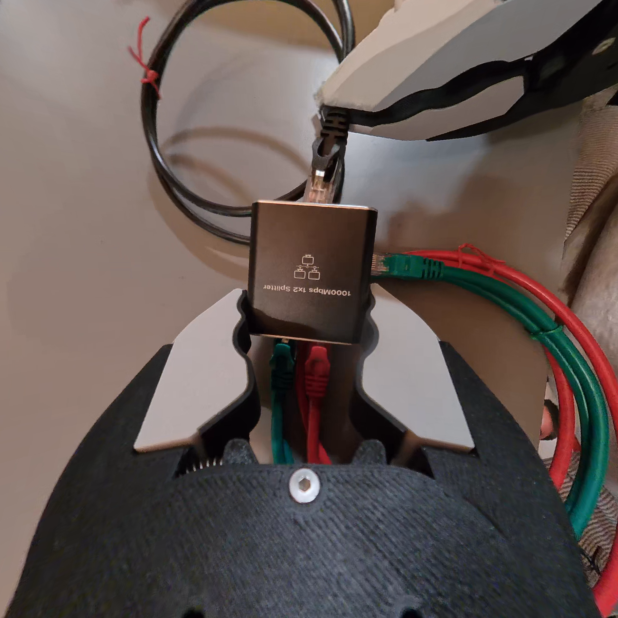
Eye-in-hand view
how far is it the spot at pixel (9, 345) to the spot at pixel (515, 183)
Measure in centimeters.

33.3 cm.

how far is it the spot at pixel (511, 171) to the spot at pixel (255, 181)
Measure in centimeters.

17.4 cm.

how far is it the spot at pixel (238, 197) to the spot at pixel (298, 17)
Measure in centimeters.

17.2 cm.

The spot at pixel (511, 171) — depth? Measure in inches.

7.0 in.

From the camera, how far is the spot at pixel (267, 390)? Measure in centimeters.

14.6 cm.

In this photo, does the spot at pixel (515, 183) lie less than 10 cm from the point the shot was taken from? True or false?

False.

